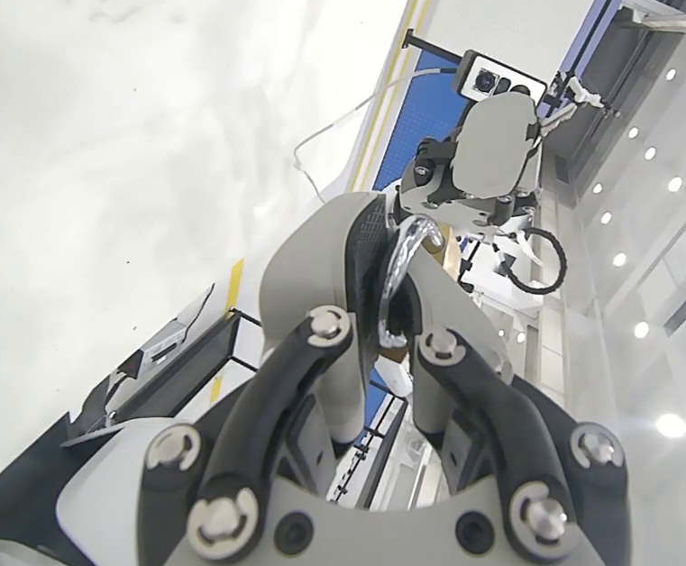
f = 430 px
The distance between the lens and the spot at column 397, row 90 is 311 cm.
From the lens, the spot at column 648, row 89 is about 575 cm away.
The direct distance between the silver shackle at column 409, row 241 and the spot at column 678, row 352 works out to 576 cm.
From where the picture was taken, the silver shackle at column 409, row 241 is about 12 cm away.
